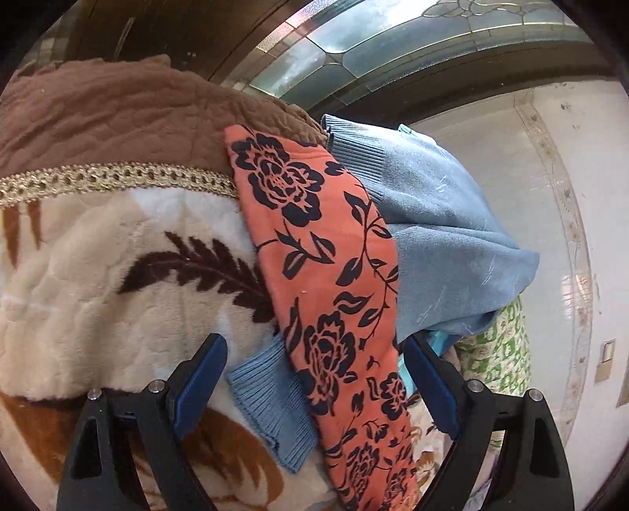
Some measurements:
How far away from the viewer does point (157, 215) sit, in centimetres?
9.5 cm
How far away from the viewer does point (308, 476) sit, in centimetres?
12.9 cm
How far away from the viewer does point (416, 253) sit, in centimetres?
22.3 cm
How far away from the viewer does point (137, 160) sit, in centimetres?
8.9 cm
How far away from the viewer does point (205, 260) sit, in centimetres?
11.2 cm
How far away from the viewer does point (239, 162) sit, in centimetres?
12.7 cm
